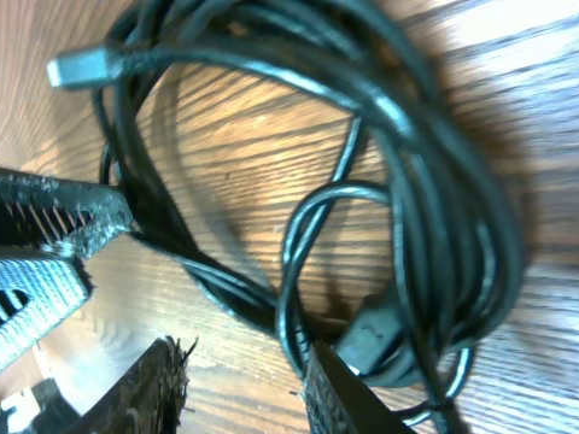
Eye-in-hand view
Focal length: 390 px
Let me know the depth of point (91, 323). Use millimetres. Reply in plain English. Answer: Measured from the camera, point (91, 323) is 387 millimetres away.
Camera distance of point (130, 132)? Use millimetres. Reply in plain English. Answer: The range from the camera to point (130, 132) is 150 millimetres.
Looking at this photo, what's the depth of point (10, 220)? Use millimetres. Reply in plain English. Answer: Relative to the camera, point (10, 220) sits at a depth of 141 millimetres.
